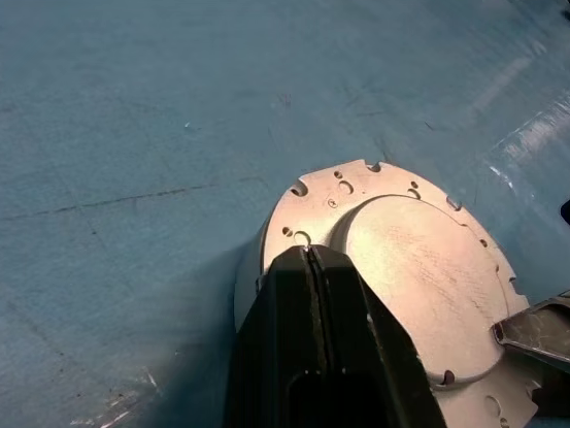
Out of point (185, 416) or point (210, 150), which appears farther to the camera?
point (210, 150)

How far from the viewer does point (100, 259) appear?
13.2 cm

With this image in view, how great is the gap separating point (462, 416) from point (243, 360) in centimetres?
6.8

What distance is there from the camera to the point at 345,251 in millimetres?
111

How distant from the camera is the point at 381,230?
11.7 cm

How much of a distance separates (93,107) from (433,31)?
0.341 metres

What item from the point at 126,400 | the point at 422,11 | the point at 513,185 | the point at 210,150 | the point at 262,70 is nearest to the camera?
the point at 126,400

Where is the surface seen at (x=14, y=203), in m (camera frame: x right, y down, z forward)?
(-0.089, -0.003, 0.129)

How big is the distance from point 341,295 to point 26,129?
0.452 ft

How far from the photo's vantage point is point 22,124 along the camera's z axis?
0.484 feet

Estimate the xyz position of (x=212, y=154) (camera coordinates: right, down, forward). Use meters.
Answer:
(-0.032, -0.027, 0.181)

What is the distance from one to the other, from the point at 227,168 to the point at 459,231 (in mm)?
98

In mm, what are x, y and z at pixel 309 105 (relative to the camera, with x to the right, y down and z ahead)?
(14, -64, 238)

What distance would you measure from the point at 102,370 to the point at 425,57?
34.3cm

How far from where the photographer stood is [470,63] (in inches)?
14.98

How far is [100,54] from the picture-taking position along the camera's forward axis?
0.187 meters

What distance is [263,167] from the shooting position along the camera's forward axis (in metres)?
0.190

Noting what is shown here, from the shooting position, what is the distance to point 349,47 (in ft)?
0.996

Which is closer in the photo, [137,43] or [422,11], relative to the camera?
[137,43]

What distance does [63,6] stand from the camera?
0.195 metres

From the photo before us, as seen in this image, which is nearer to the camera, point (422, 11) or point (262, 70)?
point (262, 70)

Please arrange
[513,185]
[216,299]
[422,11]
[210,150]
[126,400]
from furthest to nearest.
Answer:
1. [422,11]
2. [513,185]
3. [210,150]
4. [216,299]
5. [126,400]

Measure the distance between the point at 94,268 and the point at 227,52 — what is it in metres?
0.156
